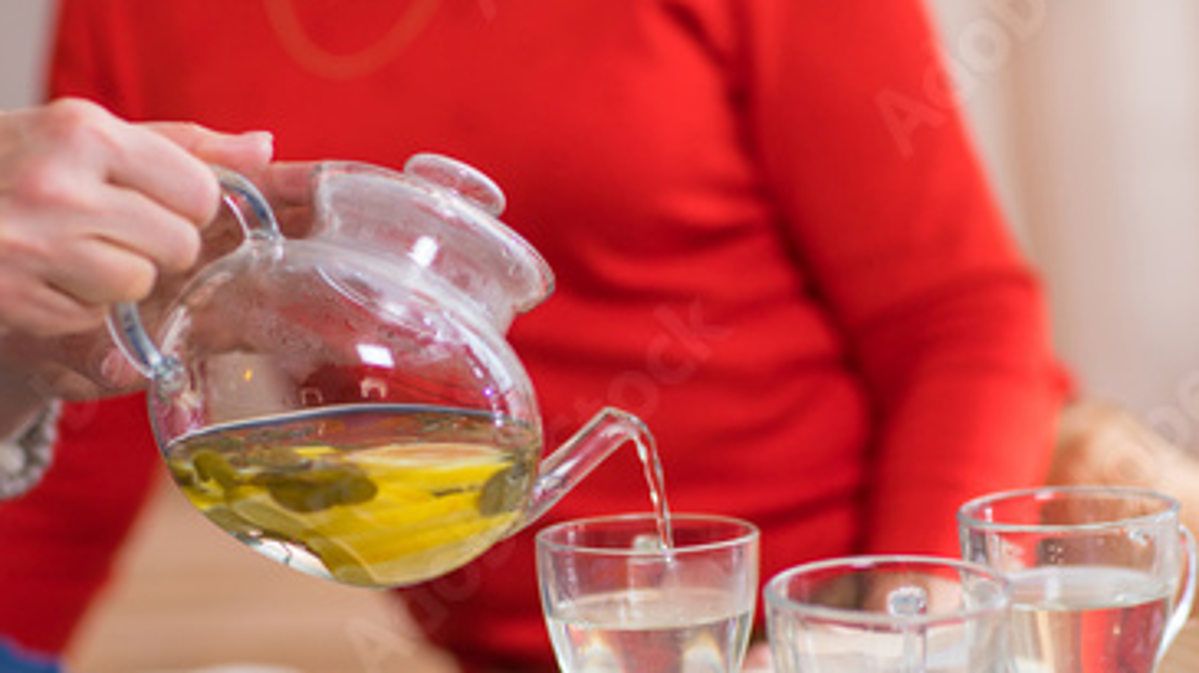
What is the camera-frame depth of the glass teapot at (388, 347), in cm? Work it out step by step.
Edge pixels: (154, 431), (653, 434)
Actual size across the line of sight ~ 16.7 cm
Size in the image = sqrt((653 - 154)**2 + (434 - 431)**2) = 499 px
Focal length ~ 3480 px
Distance from the camera = focal length * actual size / size in the image = 3480 * 16.7 / 499 = 116.5 cm
